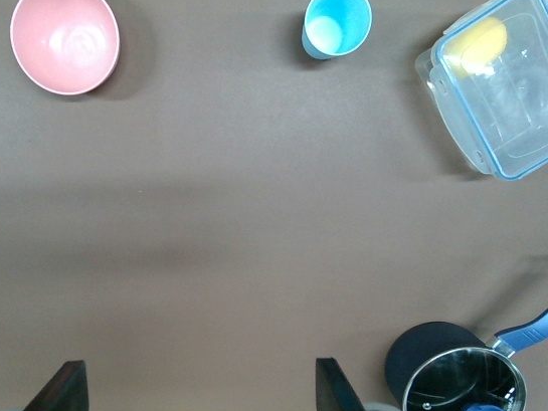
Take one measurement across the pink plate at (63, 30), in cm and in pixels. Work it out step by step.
Physical span ≈ 13.6 cm
Edges: (11, 37), (119, 37)
Apparent span = 119 − 11 = 108 px
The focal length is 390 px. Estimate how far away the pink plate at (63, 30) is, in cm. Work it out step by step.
Depth = focal length × physical span / apparent span = 390 × 13.6 / 108 = 49.1 cm
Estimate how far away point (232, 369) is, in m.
0.631
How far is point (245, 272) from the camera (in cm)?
59.6
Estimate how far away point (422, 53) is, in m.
0.524
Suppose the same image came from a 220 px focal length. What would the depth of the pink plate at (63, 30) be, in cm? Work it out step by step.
Depth = focal length × physical span / apparent span = 220 × 13.6 / 108 = 27.7 cm
